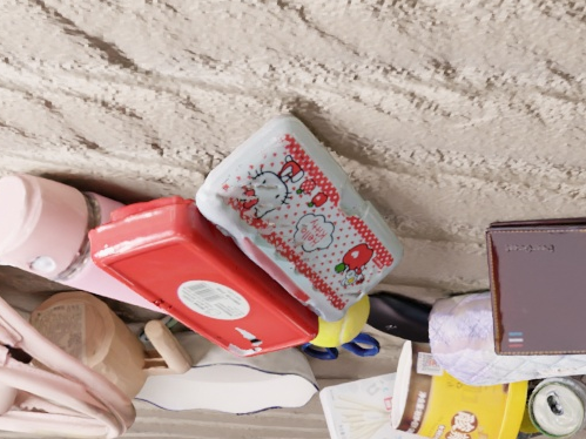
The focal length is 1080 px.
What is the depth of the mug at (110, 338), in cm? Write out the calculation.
Opposite edges: (58, 292), (171, 374)
Real span ≈ 12.3 cm
Apparent span = √((171 − 58)² + (374 − 292)²) = 140 px
Distance from the camera = focal length × real span ÷ apparent span = 1080 × 12.3 ÷ 140 = 94.9 cm
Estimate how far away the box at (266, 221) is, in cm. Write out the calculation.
Opposite edges: (139, 296), (322, 145)
Real span ≈ 15.7 cm
Apparent span = √((322 − 139)² + (296 − 145)²) = 237 px
Distance from the camera = focal length × real span ÷ apparent span = 1080 × 15.7 ÷ 237 = 71.5 cm
